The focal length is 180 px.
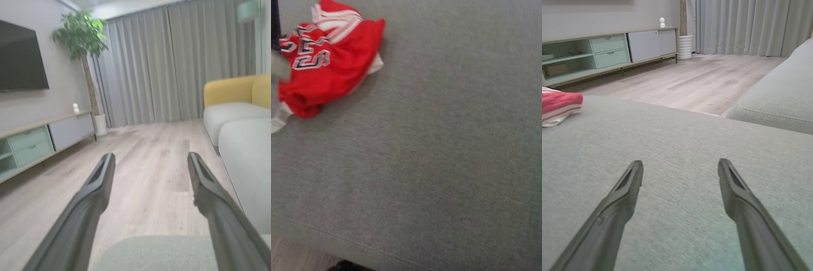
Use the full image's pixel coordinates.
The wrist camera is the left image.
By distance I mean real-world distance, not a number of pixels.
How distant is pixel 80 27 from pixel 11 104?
4.802 ft

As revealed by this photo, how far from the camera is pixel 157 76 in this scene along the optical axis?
11.569ft

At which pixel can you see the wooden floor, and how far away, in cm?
(150, 143), 241.7 cm

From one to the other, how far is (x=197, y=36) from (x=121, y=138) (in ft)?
7.260

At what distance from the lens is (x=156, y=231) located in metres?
0.903

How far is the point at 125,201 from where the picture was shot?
4.005 feet

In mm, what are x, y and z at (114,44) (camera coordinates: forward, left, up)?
(3616, 393, 1746)

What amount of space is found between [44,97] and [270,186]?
265.5 centimetres

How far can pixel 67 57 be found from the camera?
3047 mm

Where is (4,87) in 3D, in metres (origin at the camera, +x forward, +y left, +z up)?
(1.940, 1.319, 0.480)

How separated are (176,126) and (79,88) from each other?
178.9 cm

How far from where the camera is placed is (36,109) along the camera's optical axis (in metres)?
2.390

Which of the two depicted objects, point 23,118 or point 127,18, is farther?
point 127,18

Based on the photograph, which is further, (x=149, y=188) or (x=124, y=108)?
(x=124, y=108)

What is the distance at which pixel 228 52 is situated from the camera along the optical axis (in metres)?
3.101

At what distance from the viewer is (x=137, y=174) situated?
1.590 metres

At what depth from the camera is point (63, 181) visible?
1.701 m

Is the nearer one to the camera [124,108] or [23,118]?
[23,118]
